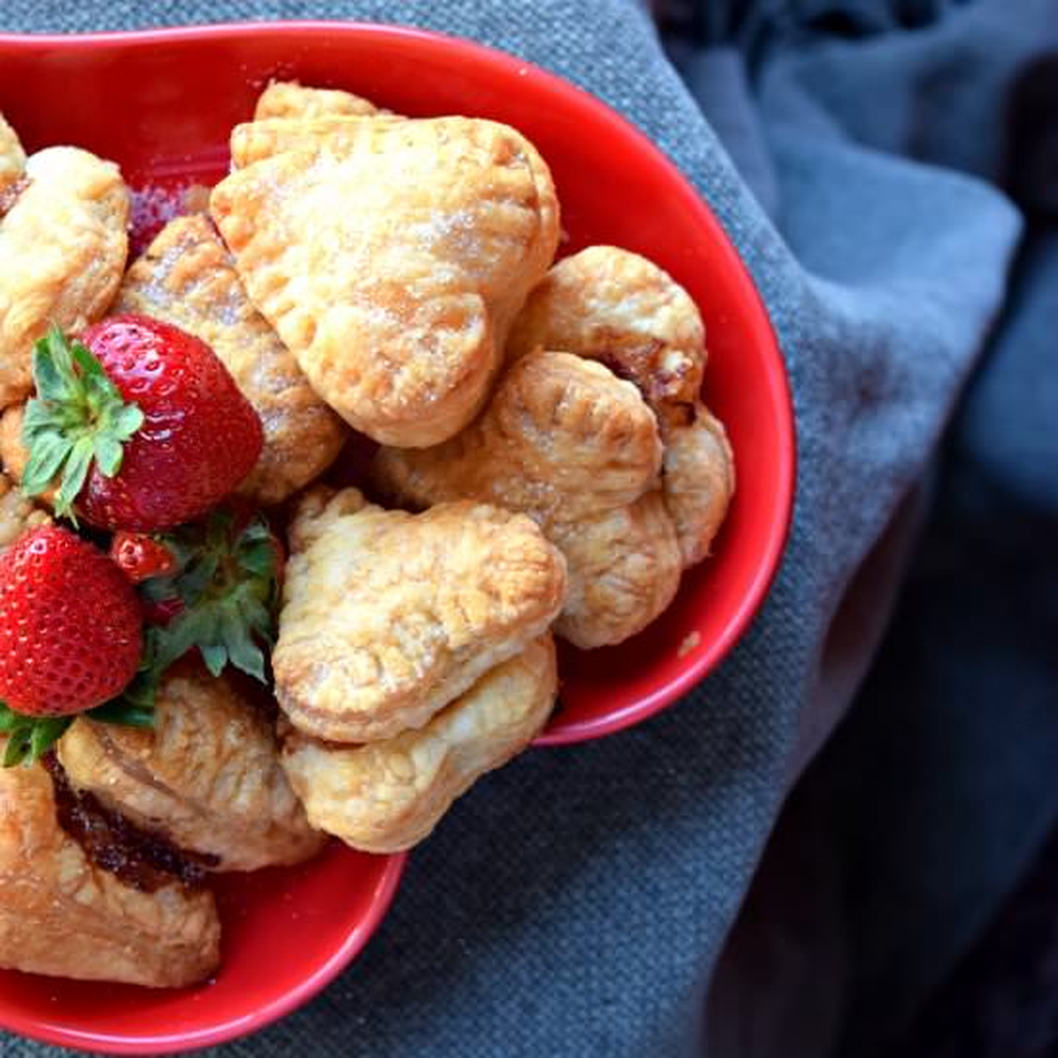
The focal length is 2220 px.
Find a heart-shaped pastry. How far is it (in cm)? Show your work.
Pixel: (393, 262)
Endpoints: (324, 120), (470, 416)
Span in pixels = √((470 - 324)² + (416 - 120)²) = 330 px
True span ≈ 6.3 cm
Distance = focal length × true span / span in pixels = 2220 × 6.3 / 330 = 42.4 cm
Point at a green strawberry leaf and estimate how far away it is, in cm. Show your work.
Pixel: (72, 420)
Endpoints: (72, 518), (74, 341)
Span in pixels = √((74 - 72)² + (518 - 341)²) = 177 px
True span ≈ 3.2 cm
Distance = focal length × true span / span in pixels = 2220 × 3.2 / 177 = 40.1 cm
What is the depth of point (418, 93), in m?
0.474
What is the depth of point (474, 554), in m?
0.423
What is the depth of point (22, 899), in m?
0.437
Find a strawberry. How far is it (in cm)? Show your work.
Pixel: (137, 426)
Endpoints: (31, 401), (256, 456)
Span in pixels = √((256 - 31)² + (456 - 401)²) = 232 px
True span ≈ 4.2 cm
Distance = focal length × true span / span in pixels = 2220 × 4.2 / 232 = 40.2 cm
